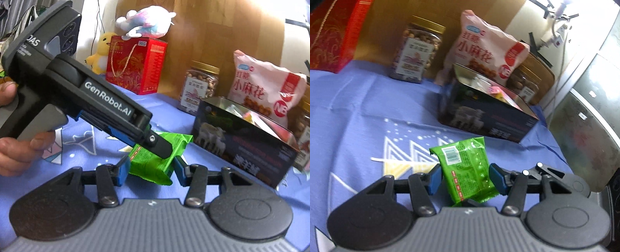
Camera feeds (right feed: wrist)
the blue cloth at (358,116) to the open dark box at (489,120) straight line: 219 mm.
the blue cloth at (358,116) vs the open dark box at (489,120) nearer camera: The blue cloth.
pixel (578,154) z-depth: 497 mm.
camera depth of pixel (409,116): 212 mm.
